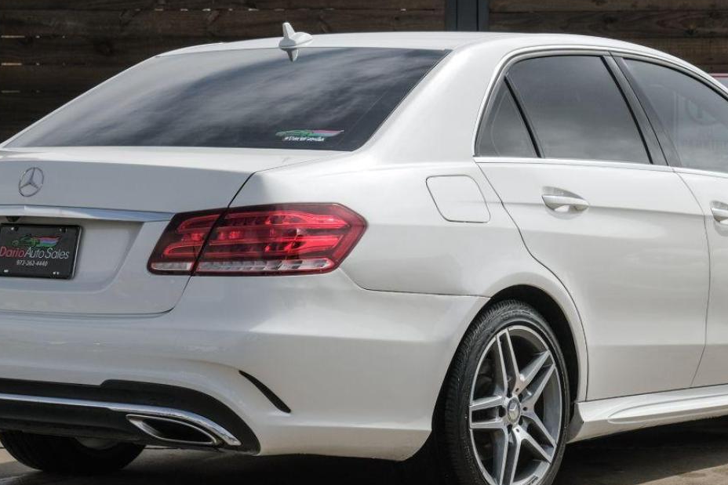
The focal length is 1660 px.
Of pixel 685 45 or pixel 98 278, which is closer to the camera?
pixel 98 278

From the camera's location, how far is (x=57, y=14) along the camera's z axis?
31.2ft

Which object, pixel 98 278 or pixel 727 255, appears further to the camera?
pixel 727 255

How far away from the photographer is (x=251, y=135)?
5050 millimetres

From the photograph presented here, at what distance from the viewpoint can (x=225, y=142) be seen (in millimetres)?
5016

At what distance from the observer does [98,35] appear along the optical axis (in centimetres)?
952

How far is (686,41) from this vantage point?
9475 millimetres

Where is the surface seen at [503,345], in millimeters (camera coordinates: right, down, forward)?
(428, 318, 5087)

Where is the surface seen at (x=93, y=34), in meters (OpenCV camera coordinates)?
(-1.54, -1.19, 9.52)

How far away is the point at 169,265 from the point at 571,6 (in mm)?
5435

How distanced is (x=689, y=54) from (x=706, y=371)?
3851 mm

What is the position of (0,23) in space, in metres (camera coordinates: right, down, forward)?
(-2.06, -1.24, 9.52)

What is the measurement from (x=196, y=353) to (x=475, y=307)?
909 mm

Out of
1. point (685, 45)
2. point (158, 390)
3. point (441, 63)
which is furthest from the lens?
point (685, 45)

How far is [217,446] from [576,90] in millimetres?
1970

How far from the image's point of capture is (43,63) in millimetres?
9507

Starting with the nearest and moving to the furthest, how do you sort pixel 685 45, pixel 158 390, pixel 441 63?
pixel 158 390
pixel 441 63
pixel 685 45

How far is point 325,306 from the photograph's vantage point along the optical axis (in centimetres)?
454

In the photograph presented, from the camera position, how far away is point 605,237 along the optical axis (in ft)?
17.9

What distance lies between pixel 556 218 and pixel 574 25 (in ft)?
14.5

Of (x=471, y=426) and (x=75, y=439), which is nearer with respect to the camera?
(x=471, y=426)

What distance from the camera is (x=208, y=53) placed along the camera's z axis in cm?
593

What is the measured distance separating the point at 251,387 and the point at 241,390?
0.09 ft
